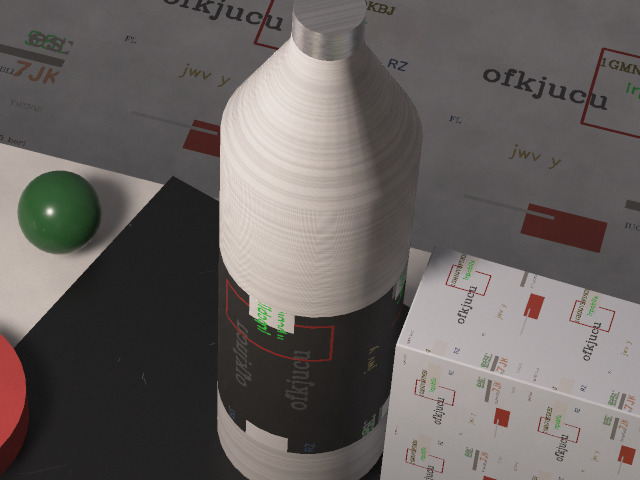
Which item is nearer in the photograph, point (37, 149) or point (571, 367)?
point (571, 367)

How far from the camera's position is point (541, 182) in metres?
2.327

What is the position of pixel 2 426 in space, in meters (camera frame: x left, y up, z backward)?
(0.158, -0.093, -1.156)

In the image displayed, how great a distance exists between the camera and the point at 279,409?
1107mm

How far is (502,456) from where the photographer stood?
107.1cm

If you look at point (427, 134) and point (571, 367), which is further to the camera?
point (427, 134)

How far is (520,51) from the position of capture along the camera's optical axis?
2.433 m

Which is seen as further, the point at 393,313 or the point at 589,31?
the point at 589,31

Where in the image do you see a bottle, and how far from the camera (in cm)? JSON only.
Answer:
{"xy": [313, 251], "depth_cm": 100.4}

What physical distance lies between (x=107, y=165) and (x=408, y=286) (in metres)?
1.101

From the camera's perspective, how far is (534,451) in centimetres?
105.9

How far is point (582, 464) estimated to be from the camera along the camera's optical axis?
105.5cm

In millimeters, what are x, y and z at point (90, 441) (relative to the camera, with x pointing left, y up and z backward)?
(117, -102, -1181)

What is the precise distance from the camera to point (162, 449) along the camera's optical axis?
117.9cm

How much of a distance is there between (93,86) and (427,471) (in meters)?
1.335

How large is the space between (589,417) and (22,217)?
0.356 metres

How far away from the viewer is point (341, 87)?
95.9cm

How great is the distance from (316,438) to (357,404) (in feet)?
0.094
